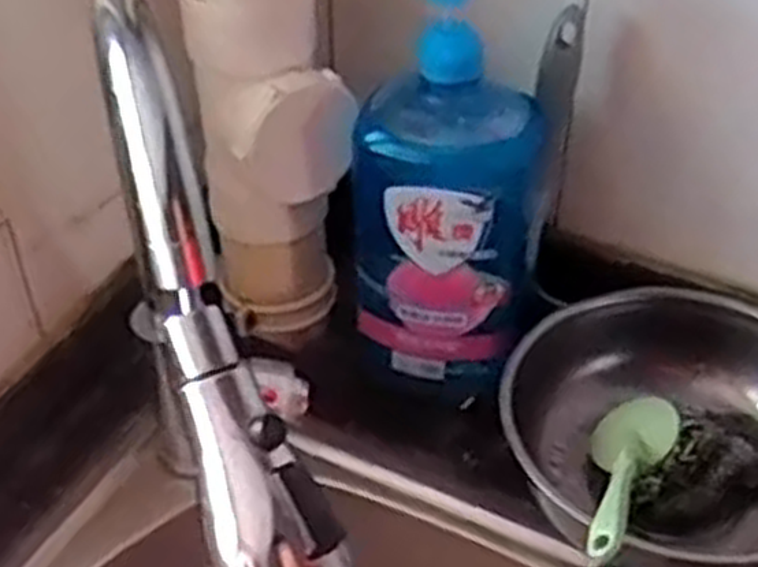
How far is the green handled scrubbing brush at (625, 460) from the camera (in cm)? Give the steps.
Edges: (673, 403), (588, 565)
Real span across the line of sight ~ 10.3 cm
Span in the image = sqrt((673 - 588)**2 + (565 - 403)**2) = 183 px
Focal length ~ 1070 px
Distance = focal length * real span / span in the image = 1070 * 10.3 / 183 = 60.2 cm
